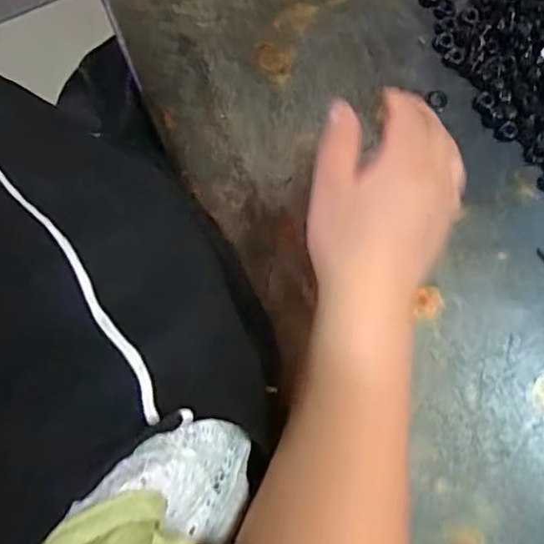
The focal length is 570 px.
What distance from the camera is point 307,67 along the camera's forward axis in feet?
1.592

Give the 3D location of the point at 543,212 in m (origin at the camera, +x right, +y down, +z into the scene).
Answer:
(0.225, -0.049, 0.437)

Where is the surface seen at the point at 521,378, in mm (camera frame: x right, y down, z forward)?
(190, 81, 414)

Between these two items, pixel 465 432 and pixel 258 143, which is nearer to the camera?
pixel 465 432

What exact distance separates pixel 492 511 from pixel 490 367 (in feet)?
0.326

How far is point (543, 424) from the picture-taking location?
405mm

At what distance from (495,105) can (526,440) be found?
270 mm

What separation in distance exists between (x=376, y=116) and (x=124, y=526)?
0.376m

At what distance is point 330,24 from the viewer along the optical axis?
0.488m

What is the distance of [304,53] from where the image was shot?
486mm

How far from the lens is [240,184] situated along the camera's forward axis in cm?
46.5

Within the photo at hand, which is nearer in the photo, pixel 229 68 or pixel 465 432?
pixel 465 432

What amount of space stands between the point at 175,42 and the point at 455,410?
38.5cm

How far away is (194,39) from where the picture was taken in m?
0.498

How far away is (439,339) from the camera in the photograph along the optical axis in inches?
16.77

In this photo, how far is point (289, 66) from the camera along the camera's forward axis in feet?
1.600

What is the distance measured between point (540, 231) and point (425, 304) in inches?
4.50

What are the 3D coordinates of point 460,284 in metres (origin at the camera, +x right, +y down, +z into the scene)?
(0.149, 0.010, 0.431)

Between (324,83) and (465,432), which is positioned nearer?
(465,432)

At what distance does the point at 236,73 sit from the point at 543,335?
0.336 meters

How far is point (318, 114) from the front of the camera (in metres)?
0.477
